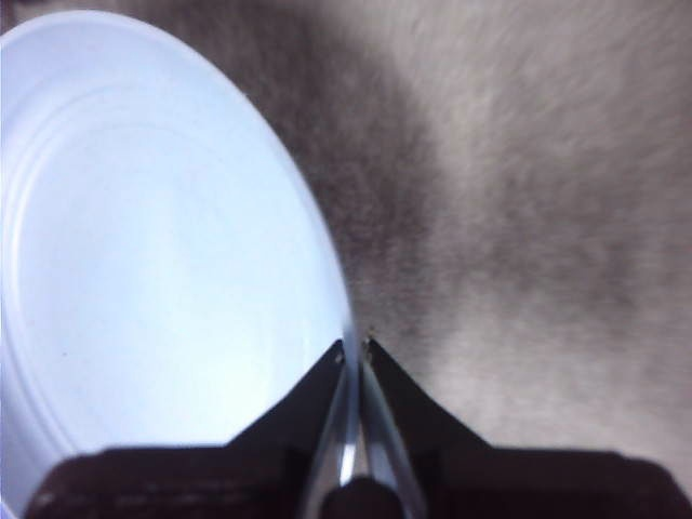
From the viewpoint of this photo, the surface at 110,347 is 0.187 m away.
Of the surface at 641,423 and the surface at 133,151, the one in front from the camera's view is the surface at 641,423.
The depth of the surface at 262,201 is 0.155 m.
The estimated depth of the surface at 207,360 from the camera is 0.172 m.
Taking depth into account, the surface at 207,360 and the surface at 262,201 are 0.061 m apart.
Along the camera's viewing axis, the surface at 158,195 is 0.168 m out.
